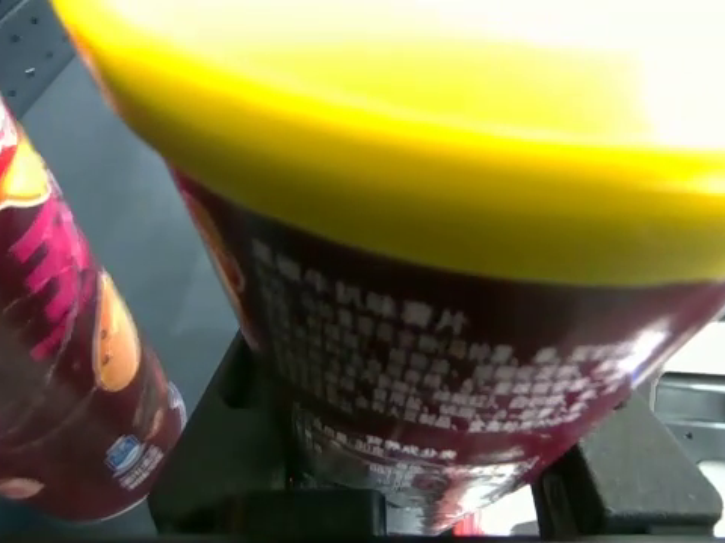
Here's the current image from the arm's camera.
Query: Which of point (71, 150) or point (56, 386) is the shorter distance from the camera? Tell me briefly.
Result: Point (56, 386), I think.
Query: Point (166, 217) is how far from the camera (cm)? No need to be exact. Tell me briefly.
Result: I'd say 29 cm.
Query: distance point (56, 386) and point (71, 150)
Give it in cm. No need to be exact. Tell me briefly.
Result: roughly 26 cm
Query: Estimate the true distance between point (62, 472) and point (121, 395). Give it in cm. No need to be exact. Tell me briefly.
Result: approx 3 cm
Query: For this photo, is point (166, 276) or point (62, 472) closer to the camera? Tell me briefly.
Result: Point (62, 472).
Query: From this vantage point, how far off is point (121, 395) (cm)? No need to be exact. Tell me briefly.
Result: Maybe 16 cm.
